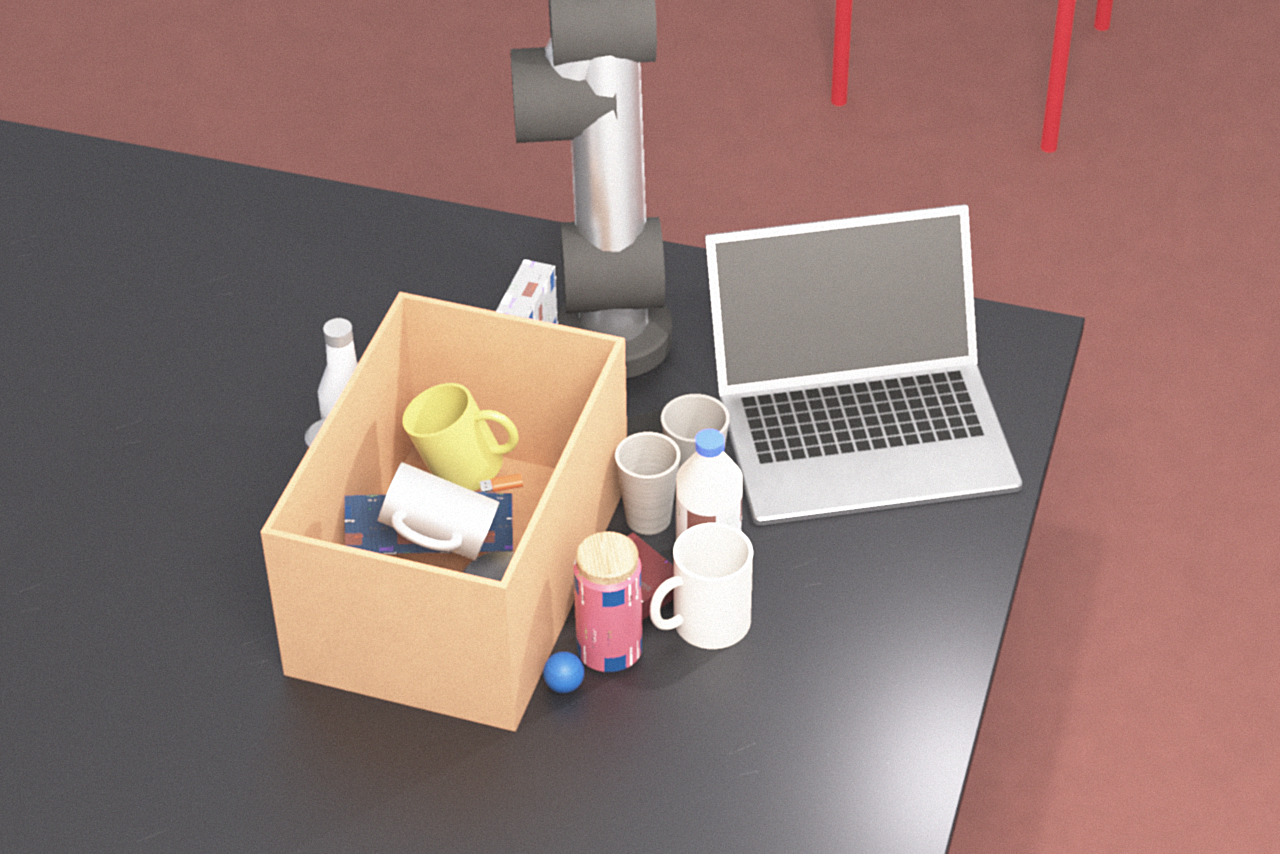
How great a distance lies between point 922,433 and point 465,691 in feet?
2.13

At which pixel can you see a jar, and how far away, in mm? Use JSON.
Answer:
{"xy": [608, 602], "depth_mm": 2668}

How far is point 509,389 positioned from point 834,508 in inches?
15.22

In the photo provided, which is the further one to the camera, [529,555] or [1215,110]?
[1215,110]

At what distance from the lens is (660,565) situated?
2.82m

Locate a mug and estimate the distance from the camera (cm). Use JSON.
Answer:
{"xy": [709, 586], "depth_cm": 270.5}

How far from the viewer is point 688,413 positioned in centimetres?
292.3

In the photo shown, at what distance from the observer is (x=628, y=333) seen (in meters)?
3.06

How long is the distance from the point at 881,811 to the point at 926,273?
711 mm

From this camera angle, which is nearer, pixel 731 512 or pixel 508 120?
pixel 731 512

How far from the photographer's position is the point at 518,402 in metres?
2.91

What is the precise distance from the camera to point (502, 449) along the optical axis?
2.81 m

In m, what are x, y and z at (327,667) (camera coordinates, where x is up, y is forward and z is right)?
(-0.252, 2.720, -0.327)

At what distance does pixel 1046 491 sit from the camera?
3.89 m

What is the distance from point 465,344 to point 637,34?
1.283 ft

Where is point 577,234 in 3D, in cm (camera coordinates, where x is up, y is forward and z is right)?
(22.2, 299.8, -7.2)

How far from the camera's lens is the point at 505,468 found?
2967 mm

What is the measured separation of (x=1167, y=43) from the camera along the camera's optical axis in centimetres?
469.8

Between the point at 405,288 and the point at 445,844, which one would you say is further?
the point at 405,288
